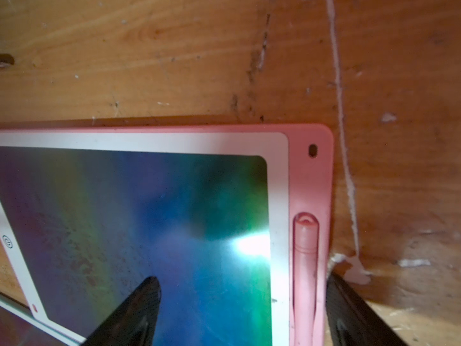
In the end effector's own frame, reaching the pink stylus at (306, 260) takes a move of 2.6 cm to the right, 1.3 cm up and 0.3 cm forward.
